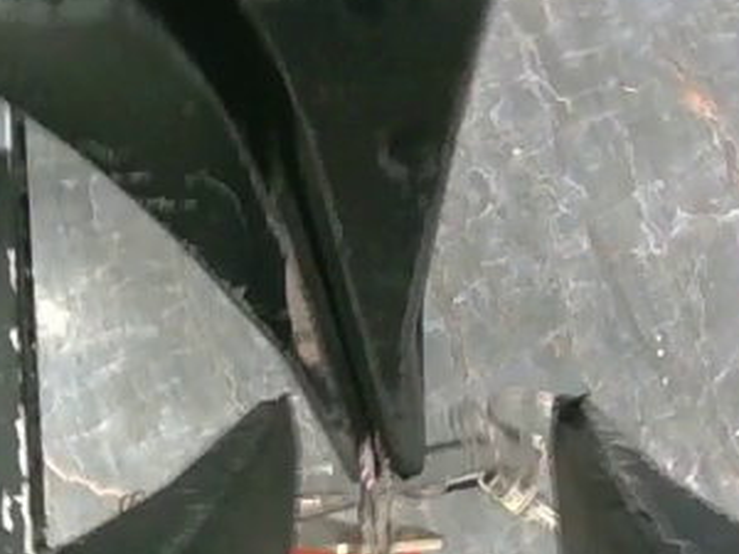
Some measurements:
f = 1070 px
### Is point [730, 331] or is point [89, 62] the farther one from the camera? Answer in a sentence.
Of point [730, 331] and point [89, 62], the more remote from the camera is point [730, 331].

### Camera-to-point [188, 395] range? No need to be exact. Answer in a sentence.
From where the picture was taken, point [188, 395] is about 48 centimetres away.

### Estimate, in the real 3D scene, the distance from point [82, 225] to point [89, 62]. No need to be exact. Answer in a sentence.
The distance separating point [82, 225] and point [89, 62] is roughly 40 centimetres.

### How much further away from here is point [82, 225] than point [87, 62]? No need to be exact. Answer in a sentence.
Point [82, 225] sits deeper in the scene than point [87, 62], by 39 centimetres.

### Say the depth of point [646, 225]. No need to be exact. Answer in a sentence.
Point [646, 225] lies at roughly 53 centimetres from the camera.

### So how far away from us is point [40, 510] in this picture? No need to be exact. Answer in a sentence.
The camera is separated from point [40, 510] by 46 centimetres.

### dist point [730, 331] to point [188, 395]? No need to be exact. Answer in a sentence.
Between point [730, 331] and point [188, 395], the distance is 27 centimetres.

